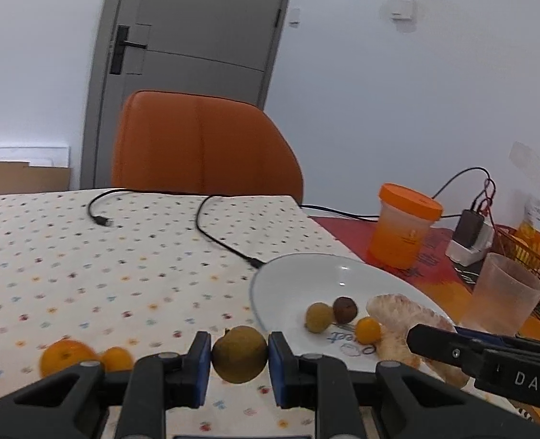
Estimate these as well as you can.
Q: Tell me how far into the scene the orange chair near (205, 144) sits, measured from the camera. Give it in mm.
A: It's 755 mm away.
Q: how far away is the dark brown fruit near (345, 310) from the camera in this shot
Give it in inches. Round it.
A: The depth is 13 in.
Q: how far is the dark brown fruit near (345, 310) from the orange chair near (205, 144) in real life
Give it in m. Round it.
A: 0.54 m
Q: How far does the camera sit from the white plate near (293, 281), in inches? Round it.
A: The camera is 14 in from the white plate near (293, 281).
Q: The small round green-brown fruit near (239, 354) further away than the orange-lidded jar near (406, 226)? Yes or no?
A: No
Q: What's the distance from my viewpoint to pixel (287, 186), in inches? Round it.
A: The camera is 33 in from pixel (287, 186).
